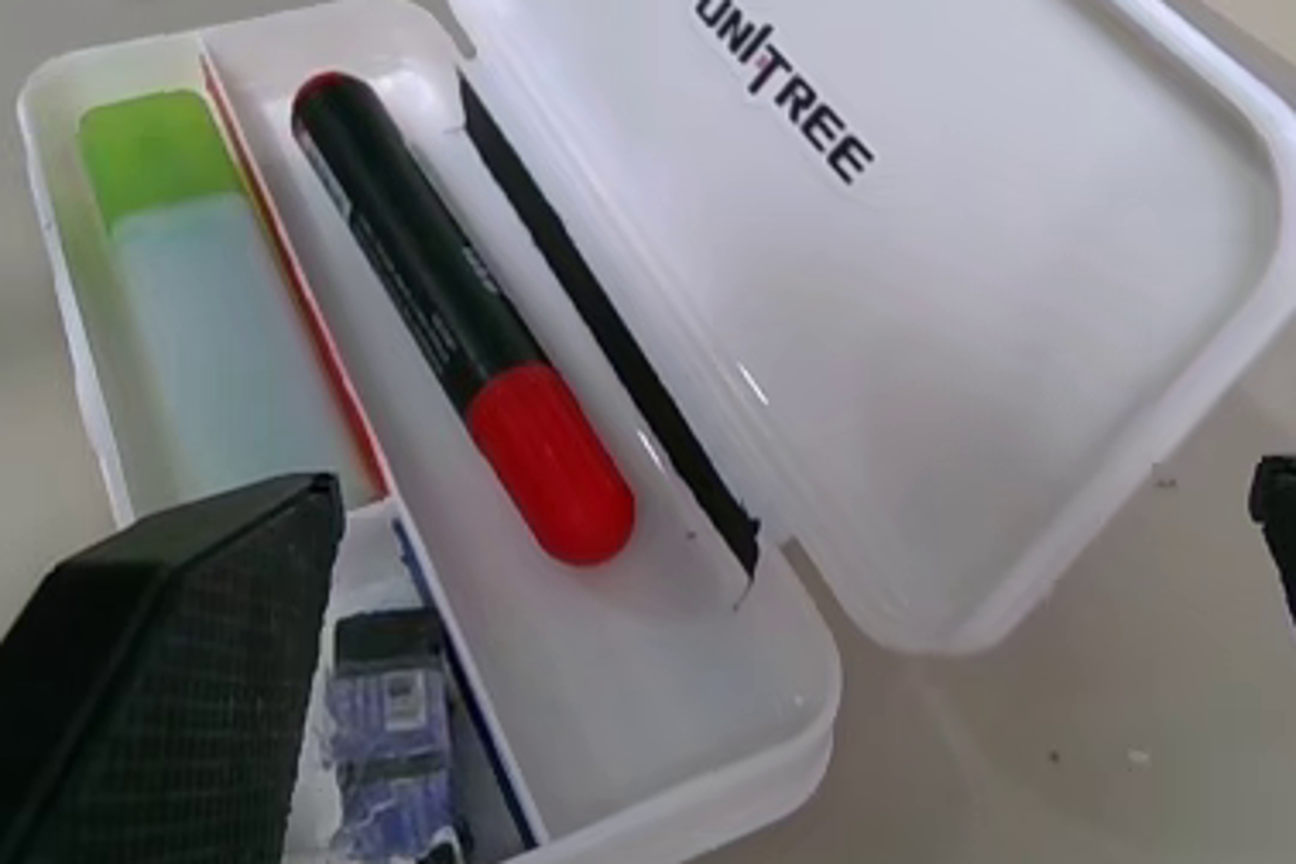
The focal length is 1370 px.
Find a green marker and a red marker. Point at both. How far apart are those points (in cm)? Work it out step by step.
Green marker: at (204, 289), depth: about 25.8 cm
Red marker: at (457, 310), depth: about 25.3 cm
Difference across the image: about 4.9 cm
Depth difference = 25.8 - 25.3 = 0.5 cm
Straight-line distance = sqrt(difference across the image^2 + depth difference^2) = sqrt(4.9^2 + 0.5^2) = 4.9 cm
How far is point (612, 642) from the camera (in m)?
0.221
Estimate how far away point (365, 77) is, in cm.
31.9
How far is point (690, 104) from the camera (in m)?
0.255
